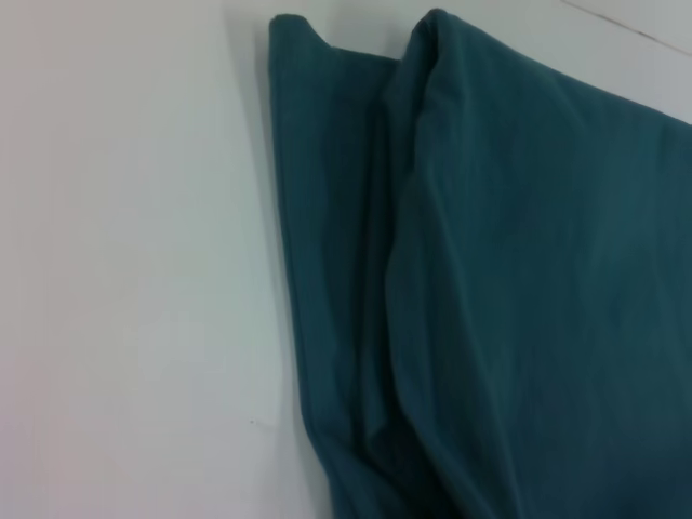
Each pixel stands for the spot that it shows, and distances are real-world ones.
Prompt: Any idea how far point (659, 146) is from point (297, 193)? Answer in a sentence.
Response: Point (297, 193) lies at a distance from point (659, 146) of about 216 millimeters.

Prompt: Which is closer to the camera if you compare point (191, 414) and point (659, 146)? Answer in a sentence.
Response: Comparing point (191, 414) with point (659, 146), the nearer to the camera is point (191, 414).

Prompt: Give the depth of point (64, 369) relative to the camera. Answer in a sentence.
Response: In this image, the depth of point (64, 369) is roughly 179 millimeters.

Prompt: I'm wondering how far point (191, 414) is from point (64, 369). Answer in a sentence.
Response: A straight line from point (64, 369) to point (191, 414) would be 37 millimeters long.

